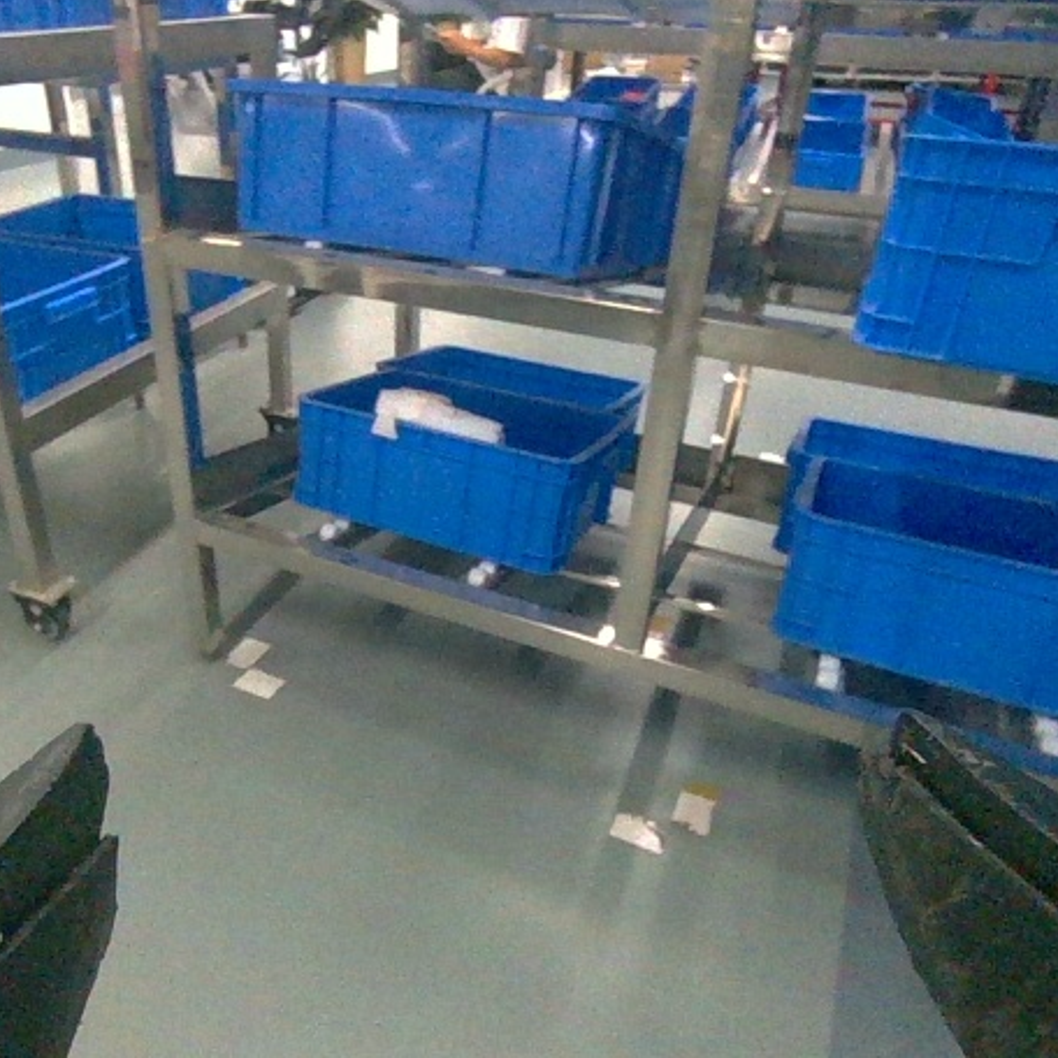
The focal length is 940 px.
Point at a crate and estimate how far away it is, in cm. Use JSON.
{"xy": [516, 502], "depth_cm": 123.3}
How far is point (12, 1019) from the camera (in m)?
0.081
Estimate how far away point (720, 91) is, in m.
0.811
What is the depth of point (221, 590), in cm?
167.5
